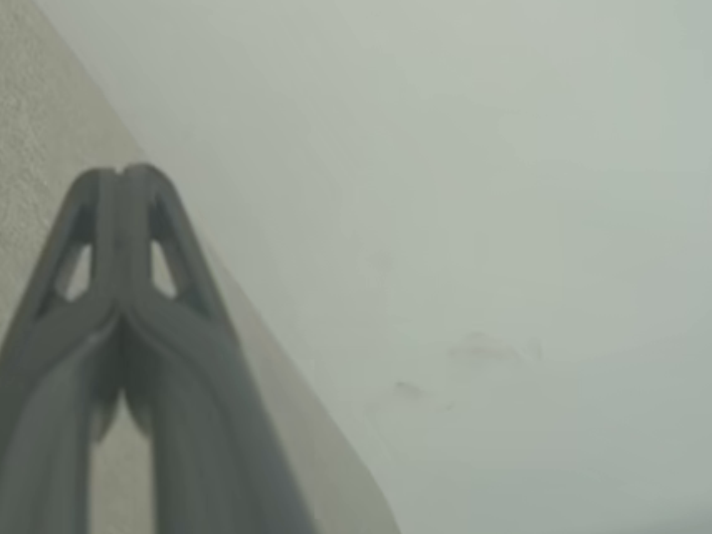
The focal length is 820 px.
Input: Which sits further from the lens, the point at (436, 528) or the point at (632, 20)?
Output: the point at (436, 528)
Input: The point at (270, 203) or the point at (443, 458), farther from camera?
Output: the point at (443, 458)
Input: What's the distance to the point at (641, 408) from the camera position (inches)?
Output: 41.5 inches
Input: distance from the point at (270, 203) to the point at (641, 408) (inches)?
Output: 20.5 inches
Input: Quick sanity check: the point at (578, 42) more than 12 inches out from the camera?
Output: yes
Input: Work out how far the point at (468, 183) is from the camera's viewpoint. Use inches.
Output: 31.3 inches
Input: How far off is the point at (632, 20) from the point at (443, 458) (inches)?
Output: 22.8 inches
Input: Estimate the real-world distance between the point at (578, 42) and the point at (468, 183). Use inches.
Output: 6.2 inches
